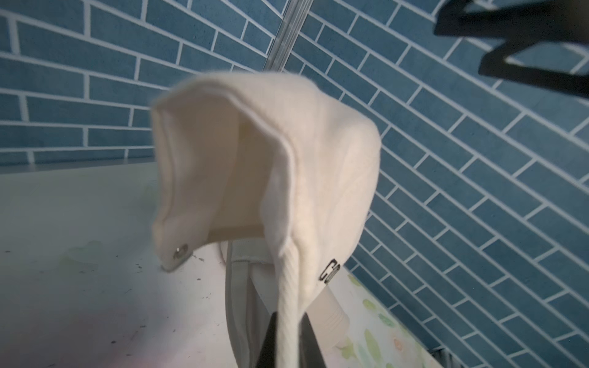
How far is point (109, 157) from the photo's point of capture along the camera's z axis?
39.4 centimetres

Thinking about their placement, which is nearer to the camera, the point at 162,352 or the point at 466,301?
the point at 162,352

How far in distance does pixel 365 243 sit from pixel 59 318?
53.6cm

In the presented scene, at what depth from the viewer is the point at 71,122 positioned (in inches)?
12.54

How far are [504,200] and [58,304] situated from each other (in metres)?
0.659

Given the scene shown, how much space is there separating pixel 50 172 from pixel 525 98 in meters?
0.733

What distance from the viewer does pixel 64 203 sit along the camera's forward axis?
0.888 ft

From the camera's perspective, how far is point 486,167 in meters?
0.381

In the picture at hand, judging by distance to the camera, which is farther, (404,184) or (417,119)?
(404,184)

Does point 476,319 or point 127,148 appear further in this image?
point 476,319

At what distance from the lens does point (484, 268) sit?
41.7 centimetres

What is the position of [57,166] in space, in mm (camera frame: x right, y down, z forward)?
(-333, -43, 298)

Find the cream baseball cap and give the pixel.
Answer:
(318,152)

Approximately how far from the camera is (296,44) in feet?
1.677

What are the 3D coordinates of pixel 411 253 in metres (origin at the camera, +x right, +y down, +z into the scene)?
(0.288, 0.122, 0.480)

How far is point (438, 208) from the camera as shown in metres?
0.433

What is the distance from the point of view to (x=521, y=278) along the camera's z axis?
39.1cm

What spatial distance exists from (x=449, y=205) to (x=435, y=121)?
162 millimetres
